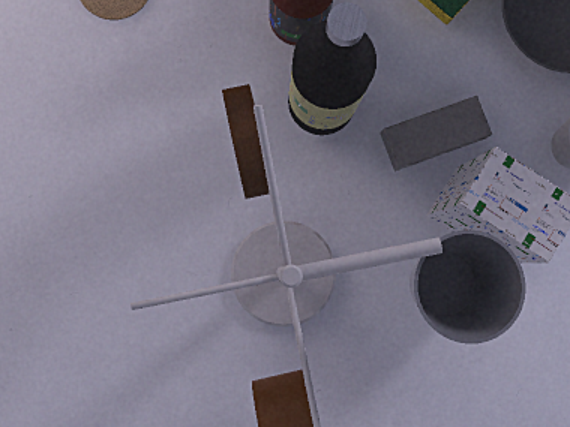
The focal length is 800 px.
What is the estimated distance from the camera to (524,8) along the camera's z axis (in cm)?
90.8

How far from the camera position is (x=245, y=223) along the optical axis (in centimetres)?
89.0

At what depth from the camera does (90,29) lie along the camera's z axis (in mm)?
901

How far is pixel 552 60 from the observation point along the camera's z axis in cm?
89.3

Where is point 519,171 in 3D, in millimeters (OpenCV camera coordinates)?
(217, -39, 737)

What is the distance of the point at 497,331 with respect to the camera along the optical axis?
62.7cm

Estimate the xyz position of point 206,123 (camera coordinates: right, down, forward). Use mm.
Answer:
(-88, -101, 897)

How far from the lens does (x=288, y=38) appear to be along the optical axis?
0.88 meters

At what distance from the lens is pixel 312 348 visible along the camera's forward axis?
882 mm

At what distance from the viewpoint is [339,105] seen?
73.4cm

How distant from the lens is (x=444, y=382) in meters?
0.88
